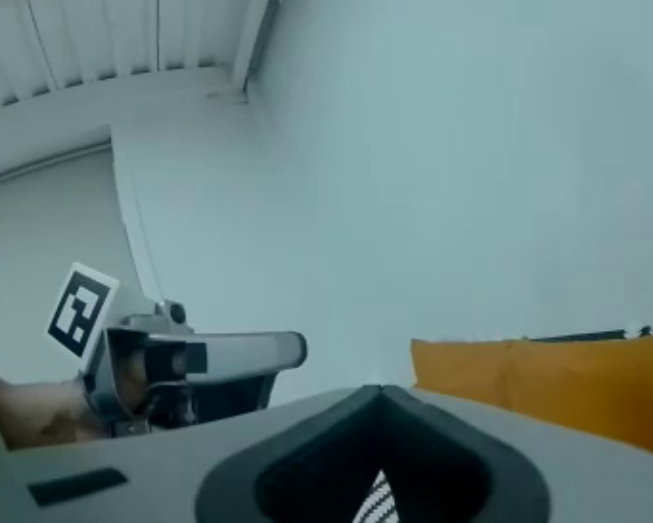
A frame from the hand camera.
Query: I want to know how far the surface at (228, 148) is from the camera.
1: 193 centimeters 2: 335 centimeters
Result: 1: 193 centimeters
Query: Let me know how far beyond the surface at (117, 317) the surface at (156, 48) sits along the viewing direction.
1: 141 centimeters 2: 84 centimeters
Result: 1: 141 centimeters
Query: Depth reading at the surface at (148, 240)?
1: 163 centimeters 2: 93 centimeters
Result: 1: 163 centimeters
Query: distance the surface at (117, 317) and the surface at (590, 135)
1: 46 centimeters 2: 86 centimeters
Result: 2: 86 centimeters
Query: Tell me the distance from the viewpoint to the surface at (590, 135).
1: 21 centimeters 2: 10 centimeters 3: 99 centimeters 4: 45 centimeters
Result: 4: 45 centimeters
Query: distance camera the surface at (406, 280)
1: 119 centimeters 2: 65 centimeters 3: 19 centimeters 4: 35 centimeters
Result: 1: 119 centimeters
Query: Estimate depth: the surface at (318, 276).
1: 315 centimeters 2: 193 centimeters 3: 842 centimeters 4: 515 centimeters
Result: 2: 193 centimeters
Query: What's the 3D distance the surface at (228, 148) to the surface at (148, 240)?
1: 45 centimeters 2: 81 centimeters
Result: 2: 81 centimeters
